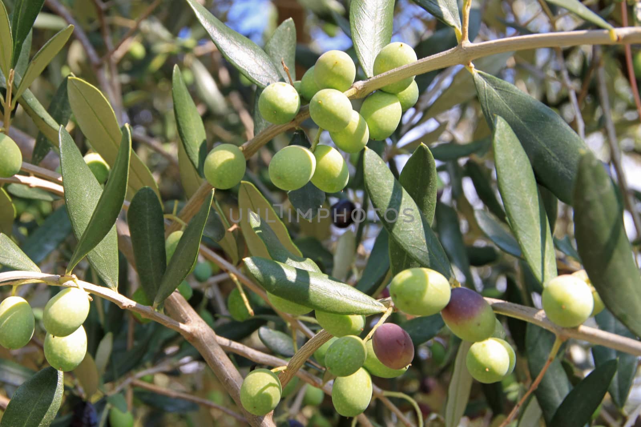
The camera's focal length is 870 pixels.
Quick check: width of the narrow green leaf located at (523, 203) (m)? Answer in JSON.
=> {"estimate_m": 0.012}
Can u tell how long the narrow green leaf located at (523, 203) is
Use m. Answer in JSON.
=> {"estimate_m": 0.057}
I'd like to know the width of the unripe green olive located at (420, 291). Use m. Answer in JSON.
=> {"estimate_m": 0.015}
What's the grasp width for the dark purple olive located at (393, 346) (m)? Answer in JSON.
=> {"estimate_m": 0.013}
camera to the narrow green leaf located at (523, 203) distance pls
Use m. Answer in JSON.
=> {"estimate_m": 0.288}
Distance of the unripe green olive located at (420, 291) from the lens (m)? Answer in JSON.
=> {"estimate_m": 0.269}
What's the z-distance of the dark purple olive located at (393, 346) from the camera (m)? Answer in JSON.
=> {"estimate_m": 0.293}
